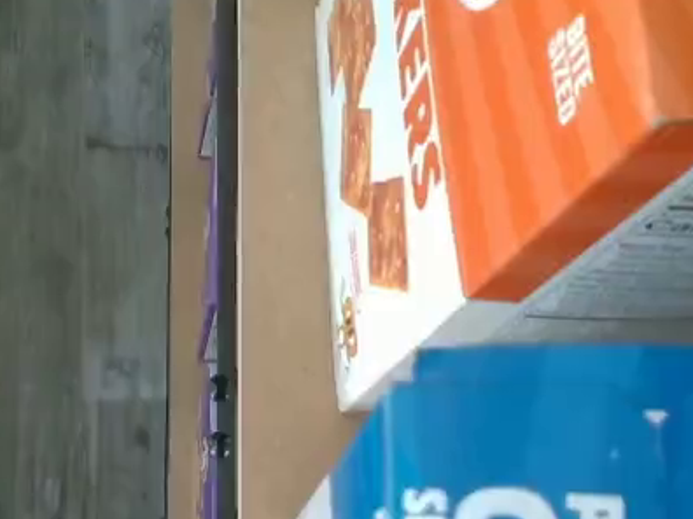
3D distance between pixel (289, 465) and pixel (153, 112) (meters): 0.863
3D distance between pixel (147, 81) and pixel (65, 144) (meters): 0.113
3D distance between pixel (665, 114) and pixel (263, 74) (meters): 0.242
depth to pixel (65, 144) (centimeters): 110.2
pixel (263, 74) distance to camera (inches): 14.2
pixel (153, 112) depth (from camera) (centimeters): 113.3
